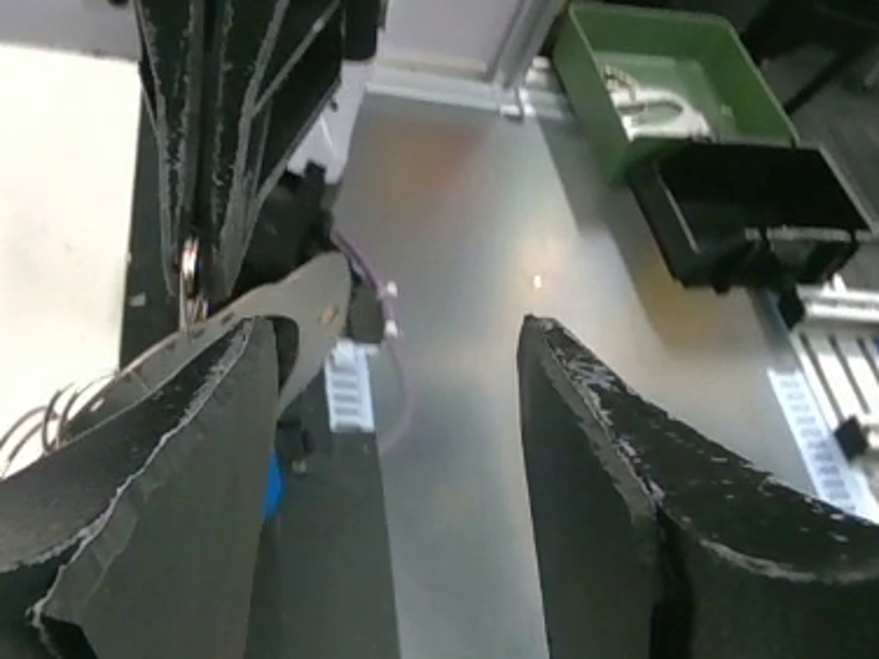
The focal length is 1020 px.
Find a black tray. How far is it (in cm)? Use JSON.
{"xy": [781, 241], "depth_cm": 81.5}
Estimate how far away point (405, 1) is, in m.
0.869
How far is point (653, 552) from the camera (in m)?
0.071
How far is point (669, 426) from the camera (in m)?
0.103
